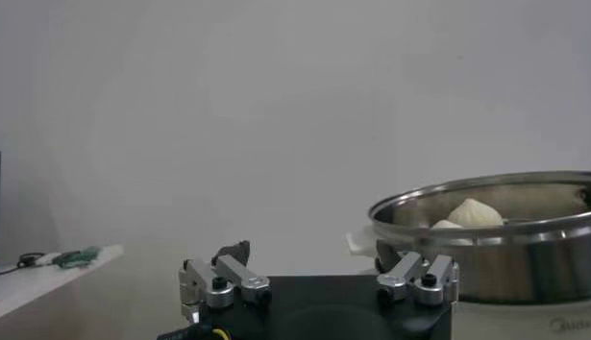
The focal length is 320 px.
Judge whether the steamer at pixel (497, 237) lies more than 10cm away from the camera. yes
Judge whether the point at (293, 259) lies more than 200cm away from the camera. no
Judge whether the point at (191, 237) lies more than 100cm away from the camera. no
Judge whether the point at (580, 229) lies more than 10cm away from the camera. yes
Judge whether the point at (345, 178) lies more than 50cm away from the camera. yes
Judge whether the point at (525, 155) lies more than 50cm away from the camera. yes
